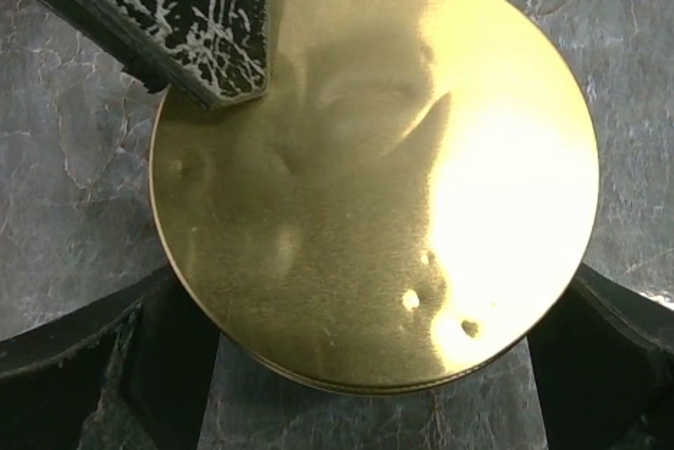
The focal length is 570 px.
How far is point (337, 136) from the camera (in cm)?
10.1
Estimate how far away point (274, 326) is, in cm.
9.3
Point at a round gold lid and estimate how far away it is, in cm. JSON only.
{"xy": [375, 222], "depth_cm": 9.8}
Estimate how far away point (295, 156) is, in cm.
10.0
